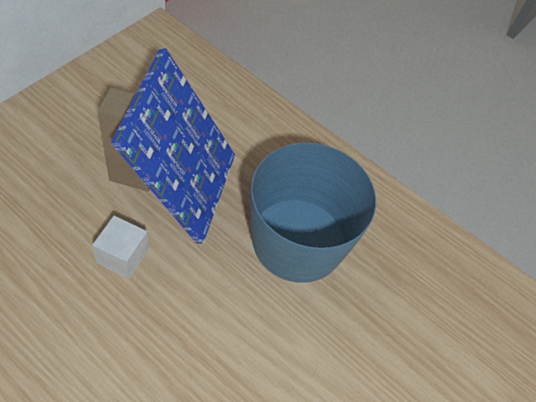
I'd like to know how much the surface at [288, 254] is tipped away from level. 85 degrees
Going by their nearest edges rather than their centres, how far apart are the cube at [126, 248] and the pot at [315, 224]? 143 mm
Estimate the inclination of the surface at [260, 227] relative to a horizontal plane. 85 degrees
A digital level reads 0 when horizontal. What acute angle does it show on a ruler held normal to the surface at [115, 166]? 0 degrees
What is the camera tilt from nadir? 34 degrees
